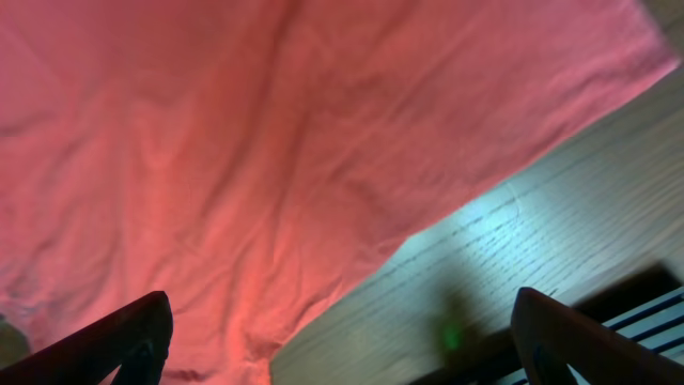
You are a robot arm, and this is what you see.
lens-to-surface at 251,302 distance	13.8 inches.
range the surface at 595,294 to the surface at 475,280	3.9 inches.
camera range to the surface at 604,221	10.3 inches.
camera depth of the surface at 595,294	11.3 inches.
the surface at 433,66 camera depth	9.1 inches.
